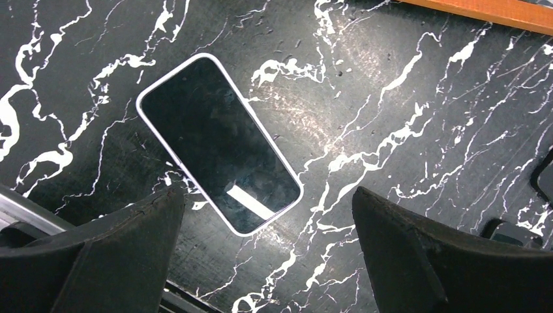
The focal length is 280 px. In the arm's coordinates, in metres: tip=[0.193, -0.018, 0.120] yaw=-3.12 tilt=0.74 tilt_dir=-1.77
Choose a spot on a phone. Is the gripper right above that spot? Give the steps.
Phone: pixel (196, 112)
Where the gripper would land: (247, 163)
Gap right in the picture ≈ -0.040 m
Gap up in the picture ≈ 0.043 m
Picture right, in the arm's axes = (cos(yaw), sin(yaw)) = (cos(-3.12), sin(-3.12)) = (-1.000, -0.022)
Picture up, in the arm's axes = (-sin(yaw), cos(yaw)) = (0.022, -1.000)
Move = gap right · picture right + gap up · picture up = -0.040 · (-1.000, -0.022) + 0.043 · (0.022, -1.000) = (0.041, -0.042) m
Target = tip + move = (0.193, -0.018) + (0.041, -0.042) = (0.234, -0.060) m
Distance to move = √(0.041² + (-0.042)²) = 0.059 m
Lined up (within 0.02 m)? 0.059 ≥ 0.02, so no
